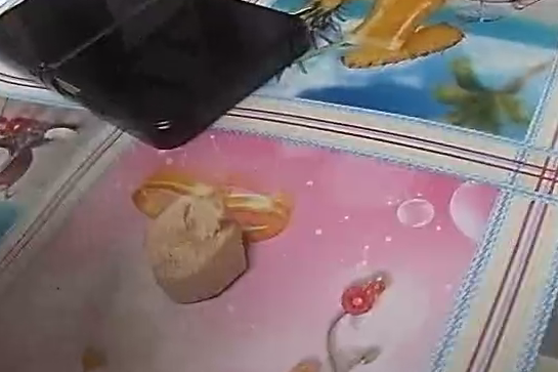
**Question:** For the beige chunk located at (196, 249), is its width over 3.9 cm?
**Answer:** Nope.

